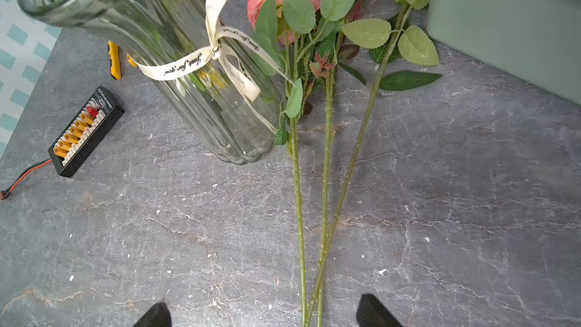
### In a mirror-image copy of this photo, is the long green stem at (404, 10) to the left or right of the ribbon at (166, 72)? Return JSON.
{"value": "left"}

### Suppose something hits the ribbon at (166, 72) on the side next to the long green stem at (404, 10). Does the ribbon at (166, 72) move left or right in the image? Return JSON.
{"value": "left"}

